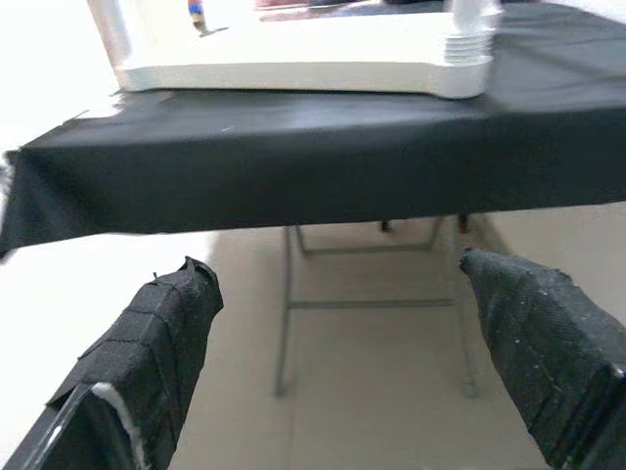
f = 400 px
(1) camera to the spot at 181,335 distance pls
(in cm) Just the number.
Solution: 8
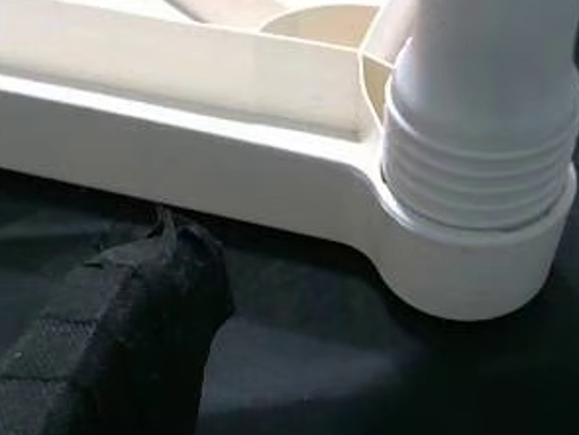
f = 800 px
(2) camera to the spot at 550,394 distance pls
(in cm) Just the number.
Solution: 19
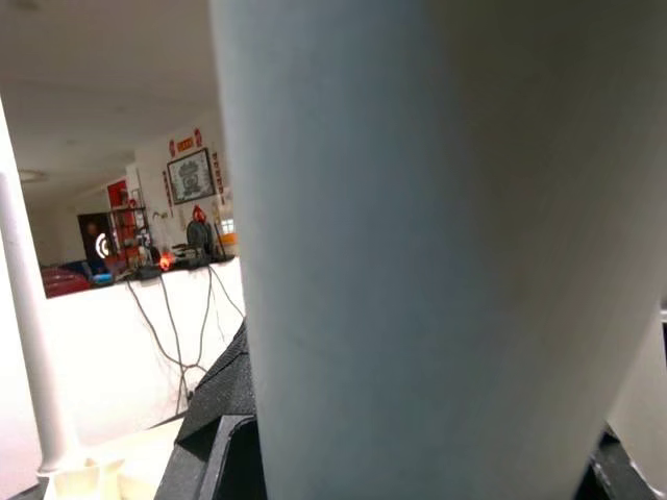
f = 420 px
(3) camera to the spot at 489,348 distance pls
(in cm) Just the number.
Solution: 5
